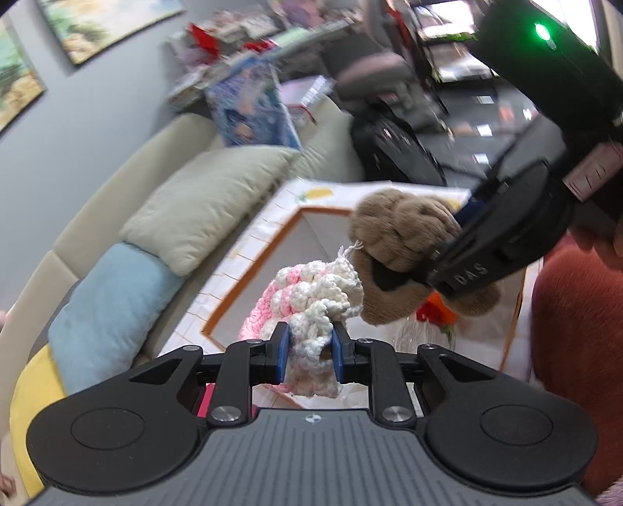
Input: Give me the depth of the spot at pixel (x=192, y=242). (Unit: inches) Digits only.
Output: 23.3
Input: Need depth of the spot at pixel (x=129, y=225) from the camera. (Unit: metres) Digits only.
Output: 0.757
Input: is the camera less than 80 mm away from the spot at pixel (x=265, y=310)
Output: no
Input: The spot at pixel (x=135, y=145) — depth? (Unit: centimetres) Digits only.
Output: 121.8
